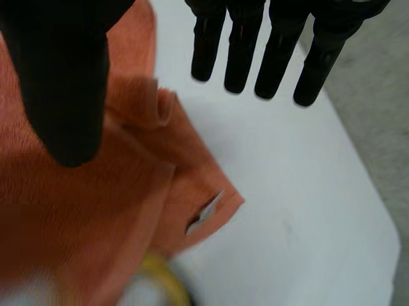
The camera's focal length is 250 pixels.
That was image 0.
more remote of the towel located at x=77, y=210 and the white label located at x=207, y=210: The white label.
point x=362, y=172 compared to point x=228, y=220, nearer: Point x=228, y=220.
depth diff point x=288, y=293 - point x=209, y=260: 5 cm.
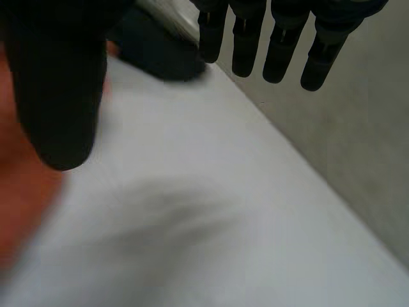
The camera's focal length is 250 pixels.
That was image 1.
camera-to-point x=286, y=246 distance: 33 cm.
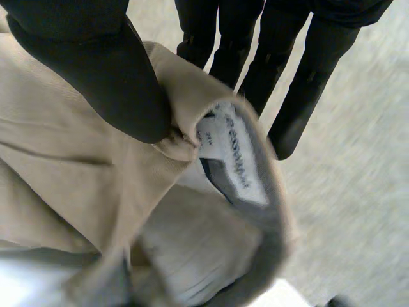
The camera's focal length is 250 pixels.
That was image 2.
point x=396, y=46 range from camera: 56 cm.
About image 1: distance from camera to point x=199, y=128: 43 cm.
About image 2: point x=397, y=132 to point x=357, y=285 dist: 37 cm.
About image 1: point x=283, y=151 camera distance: 60 cm.
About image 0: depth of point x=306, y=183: 41 cm.
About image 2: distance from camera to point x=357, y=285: 60 cm.
